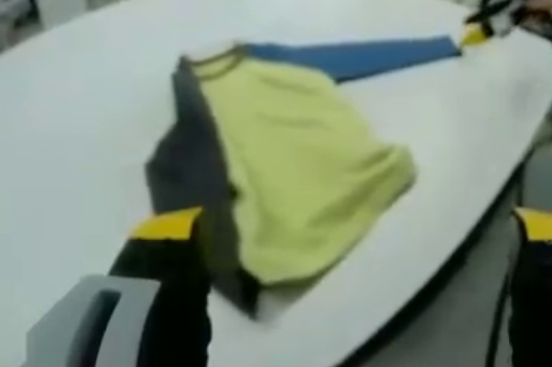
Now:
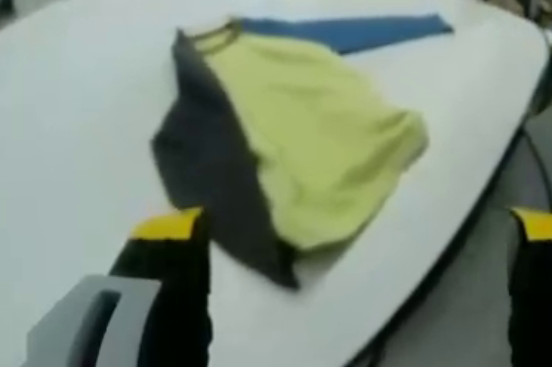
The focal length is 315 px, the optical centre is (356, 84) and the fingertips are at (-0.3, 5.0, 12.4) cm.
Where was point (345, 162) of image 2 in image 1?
[322, 198]
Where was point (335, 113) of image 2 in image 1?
[319, 146]
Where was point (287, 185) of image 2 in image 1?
[257, 220]
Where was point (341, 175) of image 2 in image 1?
[316, 211]
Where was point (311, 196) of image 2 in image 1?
[281, 231]
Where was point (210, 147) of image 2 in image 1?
[194, 175]
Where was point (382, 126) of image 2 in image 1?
[365, 163]
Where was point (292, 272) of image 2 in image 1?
[257, 302]
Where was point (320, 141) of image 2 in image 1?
[300, 175]
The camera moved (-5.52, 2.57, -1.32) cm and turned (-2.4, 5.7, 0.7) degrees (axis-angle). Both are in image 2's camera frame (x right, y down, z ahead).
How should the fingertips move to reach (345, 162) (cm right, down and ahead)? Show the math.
Same point in image 1: (322, 198)
Lens distortion: small
Without the rotation = (322, 198) rotated by (2.4, -5.7, -0.7) degrees = (292, 186)
Shift in x = 292 - 345 = -53 px
Pixels from centre = 292 - 356 = -64 px
Depth = (focal length × move right - pixels from centre × move ahead) / shift = (315 × (-5.52) - (-64) × (-1.32)) / (-53) = (-1738.8 - 84.48) / (-53) = -1823.28 / (-53) = 34.4 cm
Right of the camera = (x - centre x) × depth / focal length = (345 - 356) × 34.4 / 315 = -1.2 cm
Down from the camera = (y - centre y) × depth / focal length = (162 - 84) × 34.4 / 315 = 8.5 cm
From the fingertips = (right, down, depth) - fingertips = (-1.2, 8.5, 34.4) - (-0.3, 5.0, 12.4) = (-0.9, 3.5, 22.0) cm
If I closed now, would that point be between the fingertips? no
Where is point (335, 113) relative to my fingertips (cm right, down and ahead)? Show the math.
Same point in image 1: (319, 146)
Lens distortion: small
Without the rotation = (319, 146) rotated by (2.4, -5.7, -0.7) degrees = (288, 134)
Shift in x = 288 - 335 = -47 px
Pixels from centre = 288 - 356 = -68 px
Depth = (focal length × move right - pixels from centre × move ahead) / shift = (315 × (-5.52) - (-68) × (-1.32)) / (-47) = (-1738.8 - 89.76) / (-47) = -1828.56 / (-47) = 38.9 cm
Right of the camera = (x - centre x) × depth / focal length = (335 - 356) × 38.9 / 315 = -2.6 cm
Down from the camera = (y - centre y) × depth / focal length = (113 - 84) × 38.9 / 315 = 3.6 cm
From the fingertips = (right, down, depth) - fingertips = (-2.6, 3.6, 38.9) - (-0.3, 5.0, 12.4) = (-2.3, -1.4, 26.5) cm
If I closed now, would that point be between the fingertips? no
